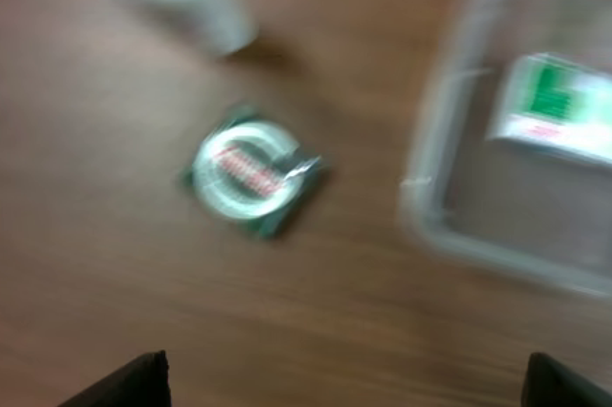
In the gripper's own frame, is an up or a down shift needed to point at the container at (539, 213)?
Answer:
down
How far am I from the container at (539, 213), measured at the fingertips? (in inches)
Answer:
9.9
